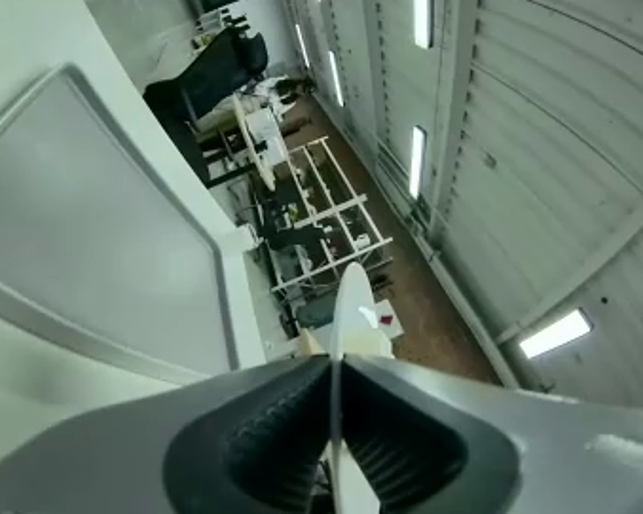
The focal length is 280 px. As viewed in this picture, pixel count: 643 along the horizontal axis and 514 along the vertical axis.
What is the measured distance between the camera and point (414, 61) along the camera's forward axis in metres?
2.598

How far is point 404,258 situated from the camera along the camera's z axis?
380.2 centimetres

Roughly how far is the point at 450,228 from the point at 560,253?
5.675 feet

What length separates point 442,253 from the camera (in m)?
3.720

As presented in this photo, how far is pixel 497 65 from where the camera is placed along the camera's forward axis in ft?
5.241

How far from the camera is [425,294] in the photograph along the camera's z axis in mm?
3656

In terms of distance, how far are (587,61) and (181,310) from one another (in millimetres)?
2031

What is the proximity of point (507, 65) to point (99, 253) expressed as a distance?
2403mm

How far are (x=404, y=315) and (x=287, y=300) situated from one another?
1.553m

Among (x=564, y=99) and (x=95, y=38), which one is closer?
(x=95, y=38)

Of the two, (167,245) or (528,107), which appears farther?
(528,107)

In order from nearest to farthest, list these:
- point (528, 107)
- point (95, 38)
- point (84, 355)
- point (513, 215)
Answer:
1. point (84, 355)
2. point (95, 38)
3. point (528, 107)
4. point (513, 215)

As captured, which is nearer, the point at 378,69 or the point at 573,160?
the point at 573,160

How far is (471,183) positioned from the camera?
2649mm

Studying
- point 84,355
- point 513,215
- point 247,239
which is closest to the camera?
point 84,355

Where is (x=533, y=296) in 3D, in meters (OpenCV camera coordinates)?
(1.963, 0.423, 2.295)

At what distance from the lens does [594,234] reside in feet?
4.642

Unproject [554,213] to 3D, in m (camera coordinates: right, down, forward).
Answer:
(1.711, -0.277, 1.715)

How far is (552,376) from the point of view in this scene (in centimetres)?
230.0

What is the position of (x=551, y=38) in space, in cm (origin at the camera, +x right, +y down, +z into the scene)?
(134.8, -124.5, 108.6)

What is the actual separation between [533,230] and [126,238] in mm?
2624

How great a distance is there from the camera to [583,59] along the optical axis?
97.2 centimetres

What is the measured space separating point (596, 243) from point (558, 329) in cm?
67.0
